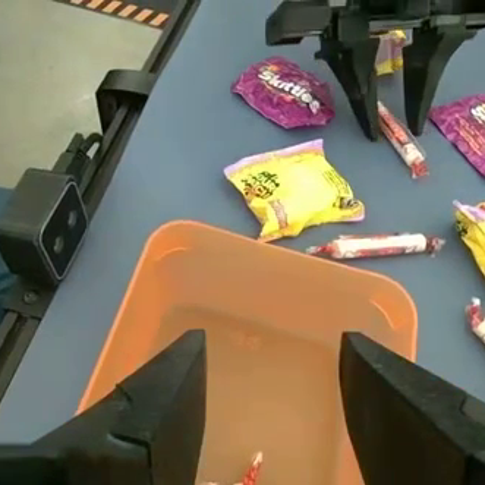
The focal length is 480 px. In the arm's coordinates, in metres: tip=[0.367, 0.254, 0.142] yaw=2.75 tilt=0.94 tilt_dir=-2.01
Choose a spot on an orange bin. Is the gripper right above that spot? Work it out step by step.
Orange bin: at (260, 367)
Where the gripper would land: (238, 465)
Gap right in the picture ≈ 0.012 m
Gap up in the picture ≈ 0.050 m
Picture right, in the arm's axes = (cos(yaw), sin(yaw)) = (cos(2.75), sin(2.75)) = (-0.924, 0.382)
Picture up, in the arm's axes = (-sin(yaw), cos(yaw)) = (-0.382, -0.924)
Move = gap right · picture right + gap up · picture up = 0.012 · (-0.924, 0.382) + 0.050 · (-0.382, -0.924) = (-0.030, -0.042) m
New position = tip + move = (0.367, 0.254) + (-0.030, -0.042) = (0.337, 0.212) m
Length of the move = √((-0.030)² + (-0.042)²) = 0.052 m
Lined up (within 0.02 m)? 0.052 ≥ 0.02, so no
